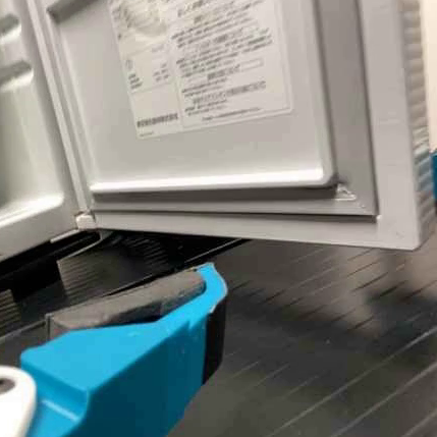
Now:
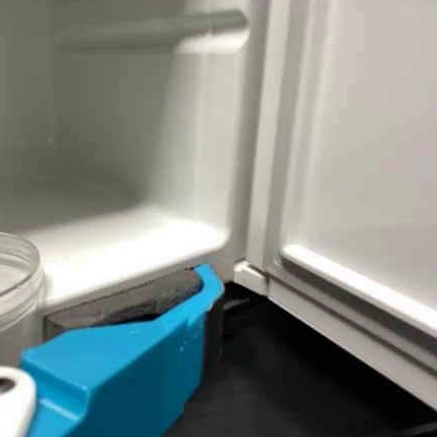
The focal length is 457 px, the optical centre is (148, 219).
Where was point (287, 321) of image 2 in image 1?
[120, 244]
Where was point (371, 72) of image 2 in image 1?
[89, 74]
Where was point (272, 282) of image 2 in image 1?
[96, 215]
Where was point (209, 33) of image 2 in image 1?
[13, 77]
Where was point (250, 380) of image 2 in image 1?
[93, 272]
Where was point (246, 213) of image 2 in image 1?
[69, 179]
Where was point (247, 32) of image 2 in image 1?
[32, 71]
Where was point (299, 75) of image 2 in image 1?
[63, 86]
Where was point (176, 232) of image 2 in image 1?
[31, 206]
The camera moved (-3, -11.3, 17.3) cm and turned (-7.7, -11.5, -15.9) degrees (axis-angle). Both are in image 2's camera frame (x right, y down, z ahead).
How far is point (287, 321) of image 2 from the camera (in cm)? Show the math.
Same point in image 1: (120, 244)
Lens distortion: small
Corrected for the turn = (120, 244) rotated by (7.7, 11.5, 15.9) degrees = (214, 187)
Shift in y = 187 - 321 = -134 px
Pixels from centre = 187 - 219 = -32 px
Depth = (focal length · move down - pixels from centre · move ahead) / shift = (457 · (-11.3) - (-32) · 17.3) / (-134) = (-5164.1 - (-553.6)) / (-134) = -4610.5 / (-134) = 34.4 cm
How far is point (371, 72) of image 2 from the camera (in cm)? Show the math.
Same point in image 1: (89, 74)
Lens distortion: small
Corrected for the turn = (89, 74) rotated by (7.7, 11.5, 15.9) degrees = (233, 4)
Shift in x = 233 - 371 = -138 px
Pixels from centre = 233 - 148 = 85 px
Depth = (focal length · move right - pixels from centre · move ahead) / shift = (457 · (-3) - 85 · 17.3) / (-138) = (-1371 - 1470.5) / (-138) = -2841.5 / (-138) = 20.6 cm
